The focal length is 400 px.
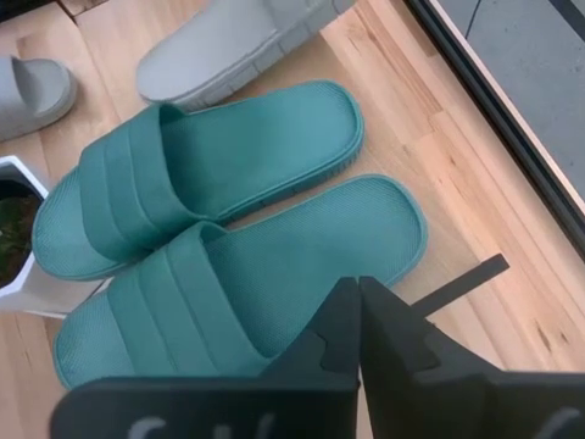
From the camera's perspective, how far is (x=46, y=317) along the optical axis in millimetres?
469

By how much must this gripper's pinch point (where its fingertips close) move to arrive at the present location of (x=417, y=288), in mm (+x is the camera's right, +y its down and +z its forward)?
(119, 56, 312)

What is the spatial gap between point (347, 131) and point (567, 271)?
0.30 meters

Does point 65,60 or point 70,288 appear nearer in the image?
point 70,288

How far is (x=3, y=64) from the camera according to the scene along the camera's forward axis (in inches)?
20.50

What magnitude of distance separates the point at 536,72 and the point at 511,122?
1.29 m

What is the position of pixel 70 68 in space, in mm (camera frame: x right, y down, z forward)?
(-315, -214, 580)

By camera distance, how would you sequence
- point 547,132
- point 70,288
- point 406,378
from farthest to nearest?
point 547,132
point 70,288
point 406,378

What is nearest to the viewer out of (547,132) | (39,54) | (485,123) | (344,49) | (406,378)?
(406,378)

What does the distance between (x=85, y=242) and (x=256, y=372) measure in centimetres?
16.4

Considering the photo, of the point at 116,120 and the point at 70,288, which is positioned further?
the point at 116,120

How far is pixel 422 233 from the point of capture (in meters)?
0.26

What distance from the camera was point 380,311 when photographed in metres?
0.08

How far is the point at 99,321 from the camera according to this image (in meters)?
0.26

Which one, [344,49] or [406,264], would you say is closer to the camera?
[406,264]

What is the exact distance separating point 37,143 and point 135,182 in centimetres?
37.6

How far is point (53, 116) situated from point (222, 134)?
0.35 meters

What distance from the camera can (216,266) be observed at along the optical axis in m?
0.27

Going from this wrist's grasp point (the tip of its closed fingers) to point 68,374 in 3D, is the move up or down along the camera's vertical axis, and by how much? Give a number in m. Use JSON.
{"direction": "down", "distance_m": 0.082}

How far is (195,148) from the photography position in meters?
0.30

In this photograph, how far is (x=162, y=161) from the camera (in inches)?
10.21

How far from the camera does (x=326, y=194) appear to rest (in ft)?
0.92

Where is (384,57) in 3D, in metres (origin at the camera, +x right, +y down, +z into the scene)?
(0.123, -0.215, 0.515)

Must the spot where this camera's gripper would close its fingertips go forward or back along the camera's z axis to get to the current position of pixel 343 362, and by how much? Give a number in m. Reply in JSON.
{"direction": "back", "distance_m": 0.048}

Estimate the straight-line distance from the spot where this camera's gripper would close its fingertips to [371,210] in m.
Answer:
0.17

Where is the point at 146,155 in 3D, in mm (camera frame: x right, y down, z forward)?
(-95, -42, 266)

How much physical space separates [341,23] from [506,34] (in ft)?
4.34
